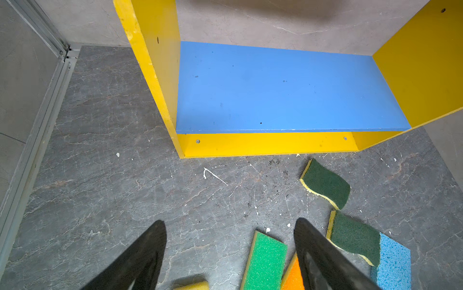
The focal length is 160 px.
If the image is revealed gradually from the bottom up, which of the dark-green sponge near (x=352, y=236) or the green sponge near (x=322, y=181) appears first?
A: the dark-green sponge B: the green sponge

A

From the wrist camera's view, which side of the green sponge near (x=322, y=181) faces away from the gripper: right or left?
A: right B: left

A

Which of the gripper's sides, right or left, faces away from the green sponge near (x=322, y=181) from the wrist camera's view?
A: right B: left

B

